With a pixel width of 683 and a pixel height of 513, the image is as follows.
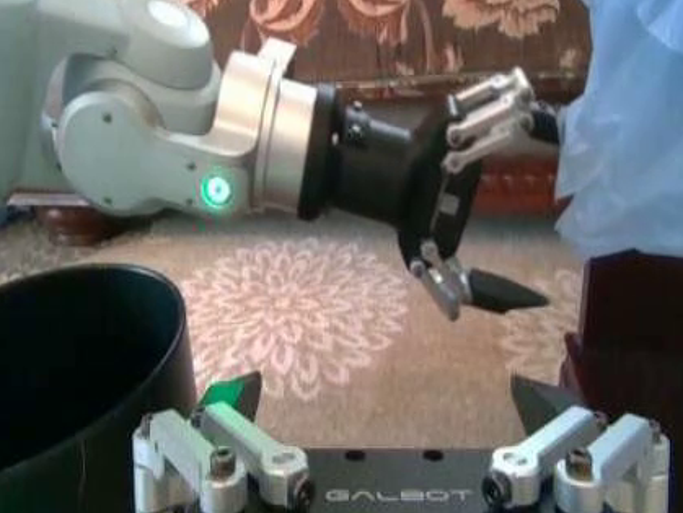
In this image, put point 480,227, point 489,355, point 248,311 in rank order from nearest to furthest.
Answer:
1. point 489,355
2. point 248,311
3. point 480,227

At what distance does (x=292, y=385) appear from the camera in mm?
785

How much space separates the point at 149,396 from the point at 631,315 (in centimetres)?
56.5

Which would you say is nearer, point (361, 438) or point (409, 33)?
point (361, 438)

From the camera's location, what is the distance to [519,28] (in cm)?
82.9

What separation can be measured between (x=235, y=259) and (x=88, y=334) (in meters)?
0.616

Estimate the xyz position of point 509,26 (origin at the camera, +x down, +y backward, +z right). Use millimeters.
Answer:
(-278, -831, 271)

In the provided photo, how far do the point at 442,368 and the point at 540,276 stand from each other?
0.298 meters

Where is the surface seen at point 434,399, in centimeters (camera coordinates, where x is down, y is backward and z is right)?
(14.8, -74.0, 12.9)

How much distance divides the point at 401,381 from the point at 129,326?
412 mm

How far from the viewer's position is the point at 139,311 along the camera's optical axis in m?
0.482

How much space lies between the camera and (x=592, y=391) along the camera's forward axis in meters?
0.596

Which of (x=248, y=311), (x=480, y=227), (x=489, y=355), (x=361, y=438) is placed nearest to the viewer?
(x=361, y=438)

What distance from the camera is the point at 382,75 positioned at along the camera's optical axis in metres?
0.883

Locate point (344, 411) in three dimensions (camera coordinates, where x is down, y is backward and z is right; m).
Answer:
(0.158, -0.737, 0.005)

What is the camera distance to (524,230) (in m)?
1.110

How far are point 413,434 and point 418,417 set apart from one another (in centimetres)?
2.6

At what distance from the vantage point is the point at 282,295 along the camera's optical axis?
982mm

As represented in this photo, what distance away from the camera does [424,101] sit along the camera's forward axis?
95.4 cm

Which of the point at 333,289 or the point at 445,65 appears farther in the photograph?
the point at 333,289

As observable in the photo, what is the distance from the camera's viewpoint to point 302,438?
70.1 cm

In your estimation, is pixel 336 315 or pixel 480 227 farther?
pixel 480 227

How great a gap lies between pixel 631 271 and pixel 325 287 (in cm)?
53.0
